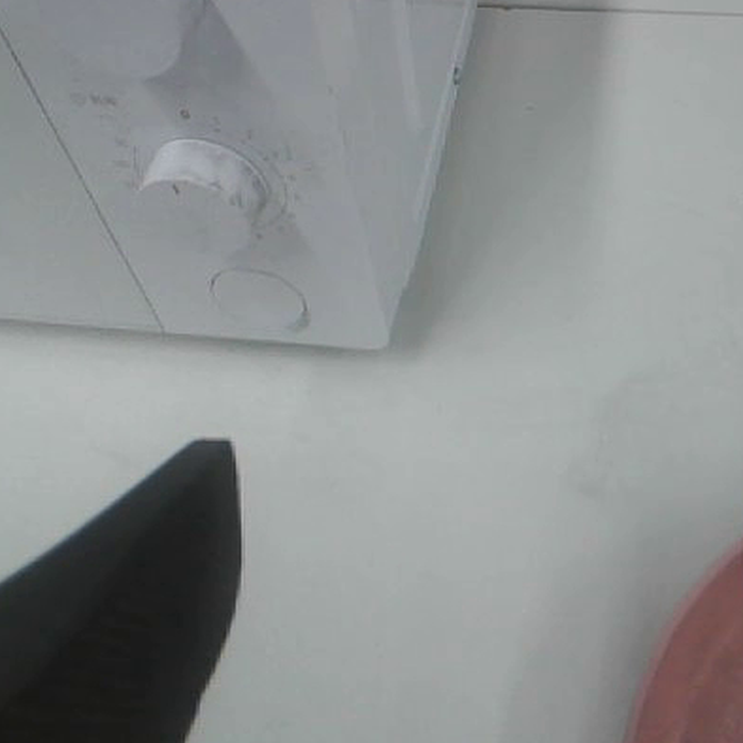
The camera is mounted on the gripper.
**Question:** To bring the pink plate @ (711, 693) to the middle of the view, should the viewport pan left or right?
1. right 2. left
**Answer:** 1

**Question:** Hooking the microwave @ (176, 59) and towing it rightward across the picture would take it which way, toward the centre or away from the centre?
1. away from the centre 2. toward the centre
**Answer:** 2

